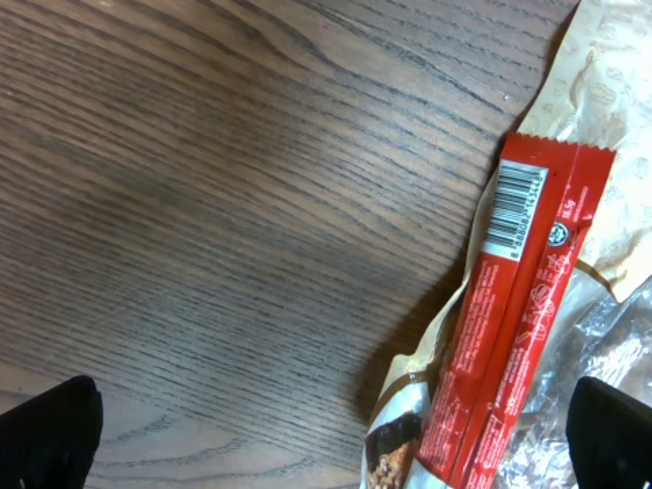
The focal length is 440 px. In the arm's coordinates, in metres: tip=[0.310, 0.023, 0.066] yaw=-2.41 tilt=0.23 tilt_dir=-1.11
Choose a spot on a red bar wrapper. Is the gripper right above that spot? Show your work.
Red bar wrapper: pixel (539, 211)
Where the gripper would land: (314, 288)
Offset right in the image ≈ 0.074 m
Offset up in the image ≈ 0.033 m
Image right, in the arm's axes = (cos(yaw), sin(yaw)) = (cos(-2.41), sin(-2.41)) = (-0.744, -0.668)
Image up, in the arm's axes = (-sin(yaw), cos(yaw)) = (0.668, -0.744)
Move = offset right × image right + offset up × image up = 0.074 × (-0.744, -0.668) + 0.033 × (0.668, -0.744) = (-0.033, -0.074) m
Target = tip + move = (0.310, 0.023) + (-0.033, -0.074) = (0.277, -0.051) m
Distance to move = √((-0.033)² + (-0.074)²) = 0.081 m
Lined up (within 0.02 m)? 0.081 ≥ 0.02, so no
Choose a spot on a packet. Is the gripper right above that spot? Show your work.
Packet: pixel (651, 95)
Where the gripper would land: (314, 288)
Offset right in the image ≈ 0.107 m
Offset up in the image ≈ 0.069 m
Image right, in the arm's axes = (cos(yaw), sin(yaw)) = (cos(-2.41), sin(-2.41)) = (-0.744, -0.668)
Image up, in the arm's axes = (-sin(yaw), cos(yaw)) = (0.668, -0.744)
Move = offset right × image right + offset up × image up = 0.107 × (-0.744, -0.668) + 0.069 × (0.668, -0.744) = (-0.034, -0.123) m
Target = tip + move = (0.310, 0.023) + (-0.034, -0.123) = (0.276, -0.100) m
Distance to move = √((-0.034)² + (-0.123)²) = 0.128 m
Lined up (within 0.02 m)? 0.128 ≥ 0.02, so no
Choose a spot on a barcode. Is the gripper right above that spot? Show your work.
Barcode: pixel (522, 177)
Where the gripper would land: (314, 288)
Offset right in the image ≈ 0.070 m
Offset up in the image ≈ 0.043 m
Image right, in the arm's axes = (cos(yaw), sin(yaw)) = (cos(-2.41), sin(-2.41)) = (-0.744, -0.668)
Image up, in the arm's axes = (-sin(yaw), cos(yaw)) = (0.668, -0.744)
Move = offset right × image right + offset up × image up = 0.070 × (-0.744, -0.668) + 0.043 × (0.668, -0.744) = (-0.023, -0.079) m
Target = tip + move = (0.310, 0.023) + (-0.023, -0.079) = (0.287, -0.056) m
Distance to move = √((-0.023)² + (-0.079)²) = 0.082 m
Lined up (within 0.02 m)? 0.082 ≥ 0.02, so no
